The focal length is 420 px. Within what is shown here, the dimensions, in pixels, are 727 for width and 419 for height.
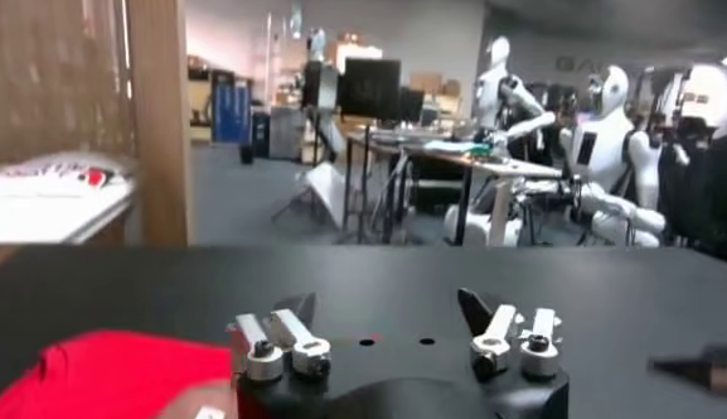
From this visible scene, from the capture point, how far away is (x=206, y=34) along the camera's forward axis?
6.302m

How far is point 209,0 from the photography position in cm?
619.4

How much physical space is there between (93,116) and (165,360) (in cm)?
115.8

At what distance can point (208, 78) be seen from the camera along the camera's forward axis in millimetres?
6531

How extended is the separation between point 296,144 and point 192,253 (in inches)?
223.81

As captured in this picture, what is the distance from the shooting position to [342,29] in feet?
21.131

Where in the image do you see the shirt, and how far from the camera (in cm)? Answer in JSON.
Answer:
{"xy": [95, 380], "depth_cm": 32.2}

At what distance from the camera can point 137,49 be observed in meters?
1.172

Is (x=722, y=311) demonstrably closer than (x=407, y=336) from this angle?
No

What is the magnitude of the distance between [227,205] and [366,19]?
4.154 m

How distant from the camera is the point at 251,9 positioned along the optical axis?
6.286 meters

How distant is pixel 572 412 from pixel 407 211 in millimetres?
3636

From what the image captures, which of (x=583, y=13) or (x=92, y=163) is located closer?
(x=92, y=163)

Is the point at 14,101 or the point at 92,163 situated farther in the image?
the point at 14,101

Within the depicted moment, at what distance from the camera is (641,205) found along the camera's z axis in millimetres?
1744

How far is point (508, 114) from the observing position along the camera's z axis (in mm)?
2960

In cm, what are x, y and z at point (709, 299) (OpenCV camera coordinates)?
(49.1, 12.8, 57.4)

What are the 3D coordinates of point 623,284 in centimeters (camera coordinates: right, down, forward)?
(38.5, 11.1, 60.4)
